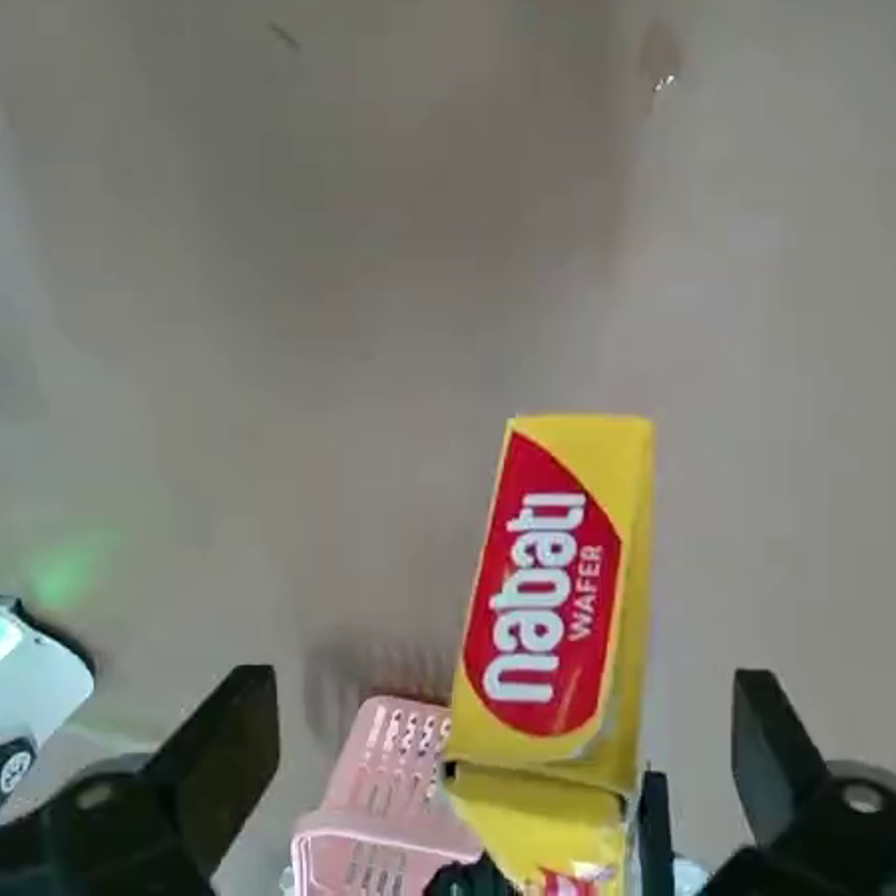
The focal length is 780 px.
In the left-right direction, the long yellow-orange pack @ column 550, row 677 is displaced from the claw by 0.8 cm to the right.
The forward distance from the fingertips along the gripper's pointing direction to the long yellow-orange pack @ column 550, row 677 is 3.1 cm.
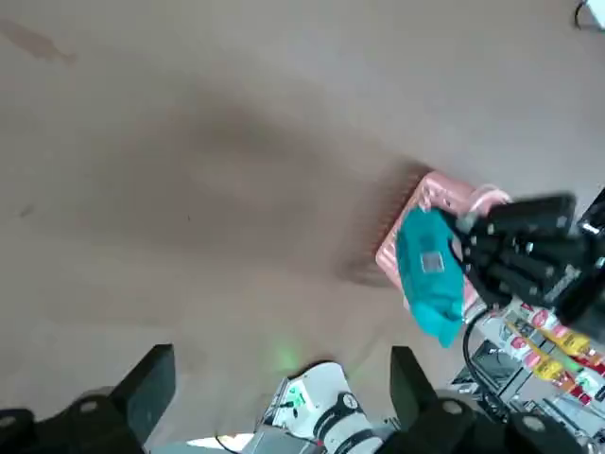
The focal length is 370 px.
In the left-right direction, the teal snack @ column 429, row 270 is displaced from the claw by 14.1 cm to the right.
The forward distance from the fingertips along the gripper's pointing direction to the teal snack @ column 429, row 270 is 24.7 cm.
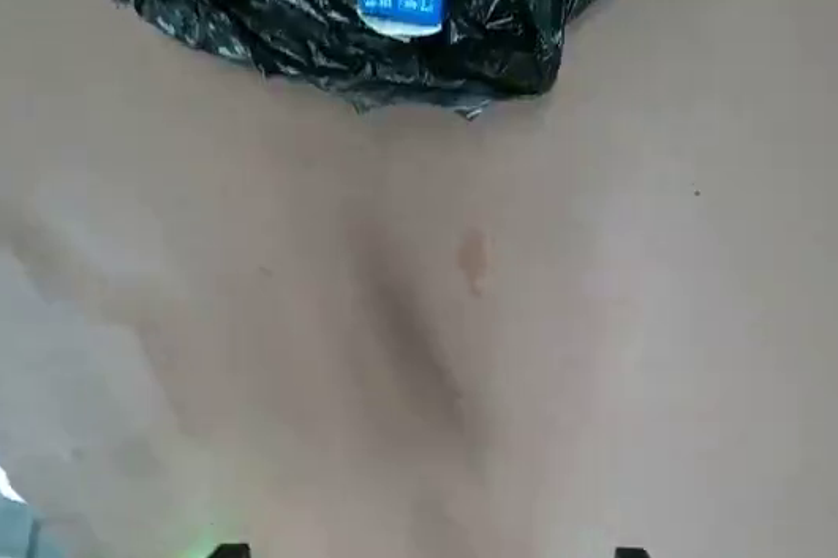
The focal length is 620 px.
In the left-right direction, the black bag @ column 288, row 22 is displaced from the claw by 12.7 cm to the left.
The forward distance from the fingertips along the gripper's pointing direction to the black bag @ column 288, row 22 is 31.3 cm.
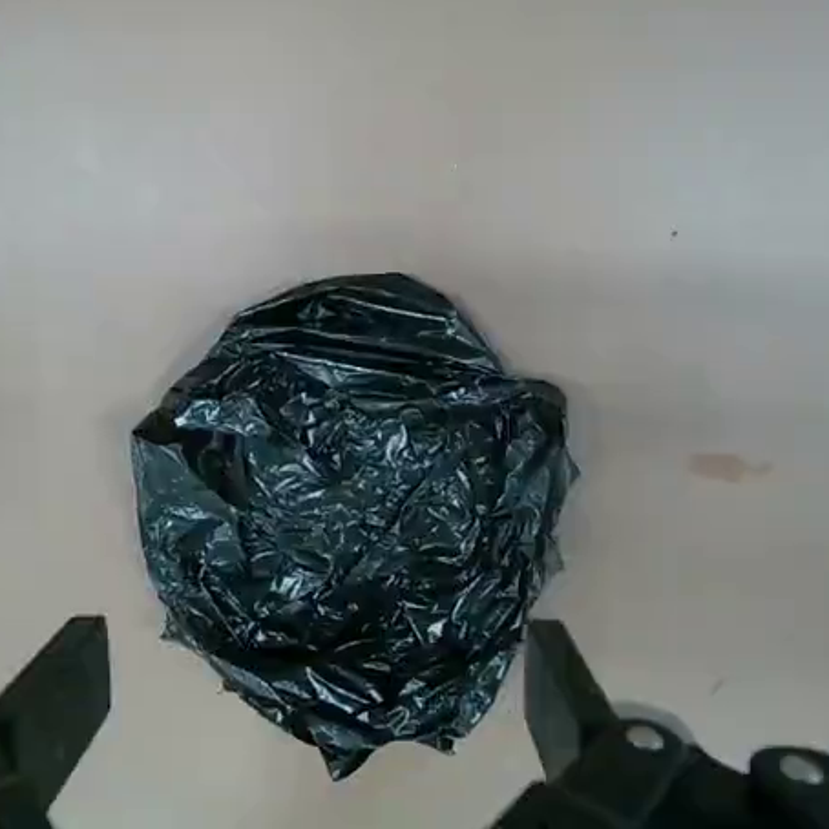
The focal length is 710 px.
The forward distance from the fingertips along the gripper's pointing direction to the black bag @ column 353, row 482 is 39.5 cm.
